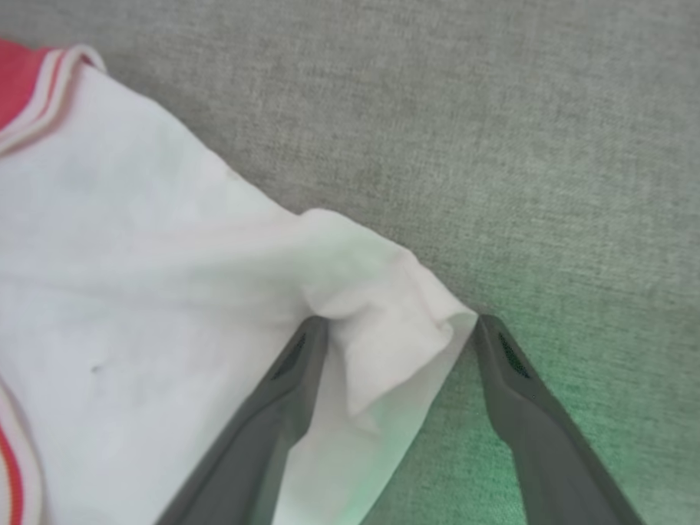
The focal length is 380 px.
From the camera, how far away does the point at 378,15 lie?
122 mm

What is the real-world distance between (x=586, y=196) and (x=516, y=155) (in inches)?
0.99

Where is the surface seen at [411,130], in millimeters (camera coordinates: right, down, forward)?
(20, -42, 120)

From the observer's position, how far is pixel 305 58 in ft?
0.411

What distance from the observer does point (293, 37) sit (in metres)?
0.126

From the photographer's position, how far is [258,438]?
74mm

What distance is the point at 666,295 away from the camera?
4.13 inches

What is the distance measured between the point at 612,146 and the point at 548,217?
3.0 cm

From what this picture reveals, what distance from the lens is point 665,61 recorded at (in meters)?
0.106

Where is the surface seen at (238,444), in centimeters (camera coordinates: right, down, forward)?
(-2.0, 3.3, 7.1)

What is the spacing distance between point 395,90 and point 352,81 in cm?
1.4

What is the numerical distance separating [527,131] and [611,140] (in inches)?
1.03

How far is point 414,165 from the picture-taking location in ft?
0.390

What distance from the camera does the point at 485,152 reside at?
0.380 feet

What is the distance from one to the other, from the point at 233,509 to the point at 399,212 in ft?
0.279

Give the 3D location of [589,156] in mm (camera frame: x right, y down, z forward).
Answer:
(75, -33, 110)

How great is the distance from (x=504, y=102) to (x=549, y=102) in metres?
0.014

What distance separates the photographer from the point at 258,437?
0.074 metres
